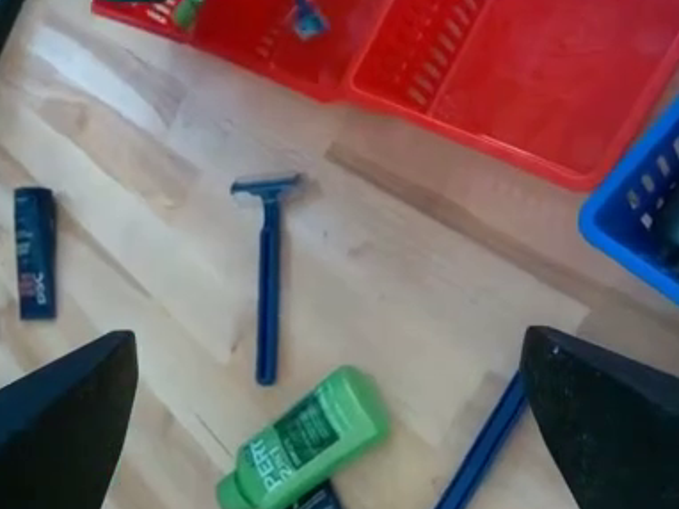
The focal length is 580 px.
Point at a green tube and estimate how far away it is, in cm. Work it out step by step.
Position in the image: (336, 424)
Endpoints: (278, 421), (324, 478)
Span in the image = √((324 - 278)² + (478 - 421)²) = 73 px
Physical span ≈ 3.3 cm
Depth = focal length · physical span / span in the image = 580 · 3.3 / 73 = 26.2 cm
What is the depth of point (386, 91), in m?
0.261
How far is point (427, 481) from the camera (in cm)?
25.7
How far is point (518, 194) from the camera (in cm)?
25.5
